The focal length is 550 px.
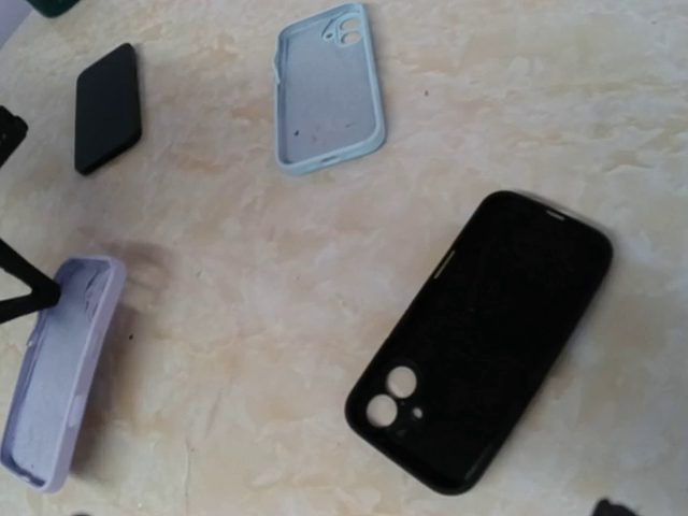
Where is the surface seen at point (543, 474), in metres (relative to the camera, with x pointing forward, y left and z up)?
(0.232, -0.093, -0.098)

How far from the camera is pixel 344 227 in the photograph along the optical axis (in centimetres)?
33.0

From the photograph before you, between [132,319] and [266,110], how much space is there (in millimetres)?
181

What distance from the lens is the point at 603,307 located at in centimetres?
25.4

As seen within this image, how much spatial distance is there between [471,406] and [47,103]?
533 millimetres

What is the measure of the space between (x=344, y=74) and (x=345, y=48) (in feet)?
0.092

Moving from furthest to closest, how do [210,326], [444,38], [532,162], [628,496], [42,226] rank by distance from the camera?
1. [42,226]
2. [444,38]
3. [210,326]
4. [532,162]
5. [628,496]

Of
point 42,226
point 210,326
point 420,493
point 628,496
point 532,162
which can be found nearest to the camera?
point 628,496

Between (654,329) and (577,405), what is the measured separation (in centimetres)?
5.3

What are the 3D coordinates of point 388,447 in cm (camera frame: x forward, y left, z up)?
(25.8, -2.4, -9.2)

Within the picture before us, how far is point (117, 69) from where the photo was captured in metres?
0.497

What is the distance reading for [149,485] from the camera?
0.299 m

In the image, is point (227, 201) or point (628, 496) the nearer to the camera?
point (628, 496)

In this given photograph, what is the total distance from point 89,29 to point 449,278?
1.774 ft

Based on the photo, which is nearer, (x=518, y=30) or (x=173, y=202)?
(x=518, y=30)

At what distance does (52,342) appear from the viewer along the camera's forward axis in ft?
1.122

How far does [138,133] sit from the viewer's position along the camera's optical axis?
444 millimetres

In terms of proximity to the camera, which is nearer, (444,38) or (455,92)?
(455,92)

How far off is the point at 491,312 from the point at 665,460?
0.108 meters

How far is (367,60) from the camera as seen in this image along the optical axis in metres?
0.369

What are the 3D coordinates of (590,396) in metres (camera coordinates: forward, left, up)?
(0.239, -0.118, -0.064)

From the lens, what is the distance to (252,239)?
0.352m

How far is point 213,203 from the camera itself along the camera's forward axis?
0.378 metres
